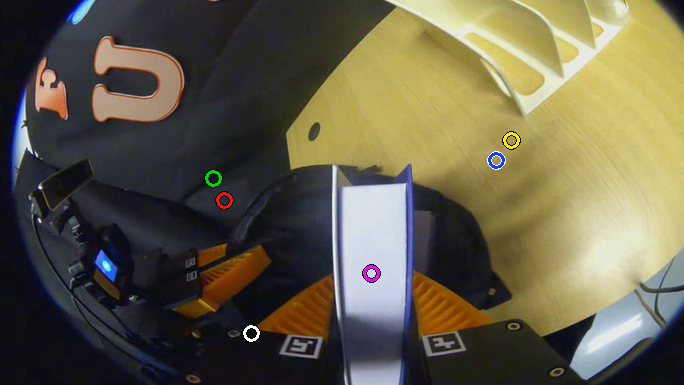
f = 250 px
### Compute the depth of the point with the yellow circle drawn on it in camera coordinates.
about 24.5 cm

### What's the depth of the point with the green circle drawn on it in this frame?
about 82.2 cm

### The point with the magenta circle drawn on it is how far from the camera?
about 10.6 cm

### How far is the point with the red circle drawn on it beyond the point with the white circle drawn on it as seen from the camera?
about 81.8 cm

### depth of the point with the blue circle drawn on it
about 26.2 cm

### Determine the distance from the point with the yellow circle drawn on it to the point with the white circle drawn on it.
about 33.1 cm

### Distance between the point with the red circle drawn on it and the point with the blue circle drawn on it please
about 92.5 cm

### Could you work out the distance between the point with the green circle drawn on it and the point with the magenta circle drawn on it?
about 87.9 cm

